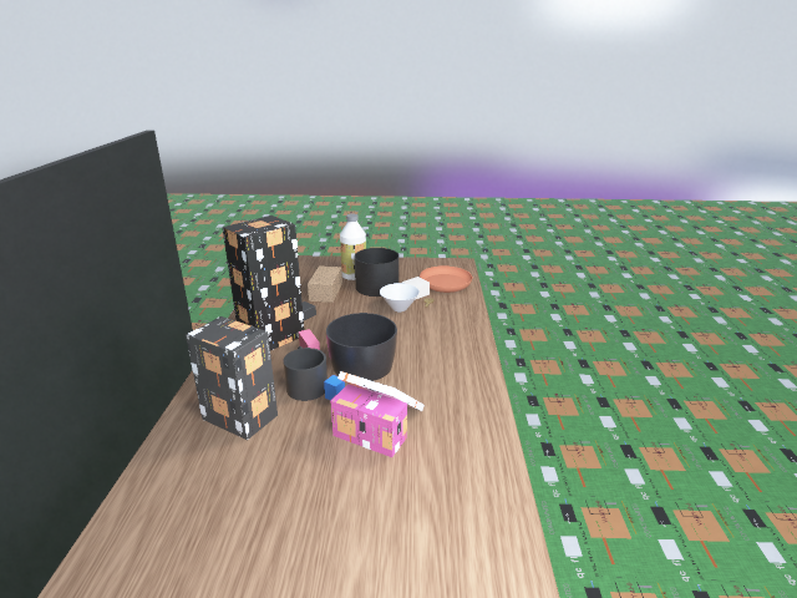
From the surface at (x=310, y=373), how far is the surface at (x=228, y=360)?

172 millimetres

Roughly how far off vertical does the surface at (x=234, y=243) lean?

0°

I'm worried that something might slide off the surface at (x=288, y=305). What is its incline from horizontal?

90°

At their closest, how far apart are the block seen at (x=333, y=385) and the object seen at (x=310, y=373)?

9 millimetres

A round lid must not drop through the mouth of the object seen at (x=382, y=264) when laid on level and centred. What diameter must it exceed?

110 millimetres

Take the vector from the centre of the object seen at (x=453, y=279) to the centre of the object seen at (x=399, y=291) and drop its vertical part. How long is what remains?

185 millimetres

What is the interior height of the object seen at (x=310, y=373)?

63 millimetres

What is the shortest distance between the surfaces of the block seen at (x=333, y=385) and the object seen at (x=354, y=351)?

34 millimetres

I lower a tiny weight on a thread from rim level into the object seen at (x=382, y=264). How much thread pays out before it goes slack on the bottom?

88 millimetres

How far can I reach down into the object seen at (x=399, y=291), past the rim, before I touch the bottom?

43 millimetres

